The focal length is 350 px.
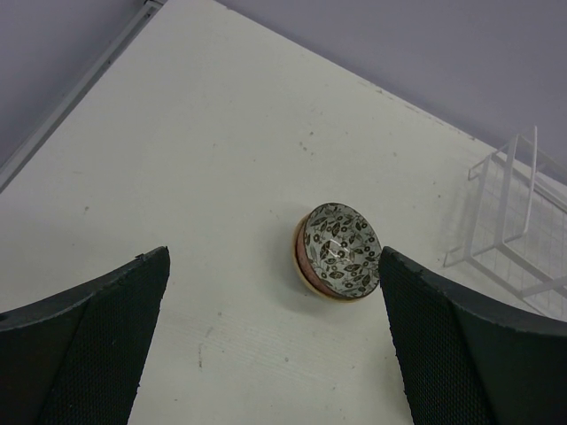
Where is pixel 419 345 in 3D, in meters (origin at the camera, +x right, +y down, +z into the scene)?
(0.038, 0.038, 0.100)

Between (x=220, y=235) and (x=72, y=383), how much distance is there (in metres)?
0.347

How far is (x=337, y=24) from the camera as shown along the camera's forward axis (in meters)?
0.633

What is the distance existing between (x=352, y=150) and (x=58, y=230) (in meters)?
0.437

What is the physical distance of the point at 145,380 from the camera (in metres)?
0.337

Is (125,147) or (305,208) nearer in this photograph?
(125,147)

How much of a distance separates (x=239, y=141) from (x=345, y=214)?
193 millimetres

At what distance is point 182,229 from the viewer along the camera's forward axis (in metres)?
0.419

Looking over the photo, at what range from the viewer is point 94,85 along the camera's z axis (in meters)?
0.466

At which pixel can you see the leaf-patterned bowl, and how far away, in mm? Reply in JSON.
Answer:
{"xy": [341, 251], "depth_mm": 458}

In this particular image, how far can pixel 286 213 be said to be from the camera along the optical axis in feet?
1.580

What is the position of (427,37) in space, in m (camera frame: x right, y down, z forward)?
(0.250, -0.321, 0.618)

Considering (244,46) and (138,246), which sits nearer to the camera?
(138,246)

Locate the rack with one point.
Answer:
(523, 221)

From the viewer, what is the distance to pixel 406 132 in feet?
2.171

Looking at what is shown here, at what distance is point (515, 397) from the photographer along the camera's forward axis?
0.194 ft

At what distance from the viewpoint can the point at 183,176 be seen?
452 mm

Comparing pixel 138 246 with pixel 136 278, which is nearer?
pixel 136 278

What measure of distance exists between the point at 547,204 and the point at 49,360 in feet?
2.874
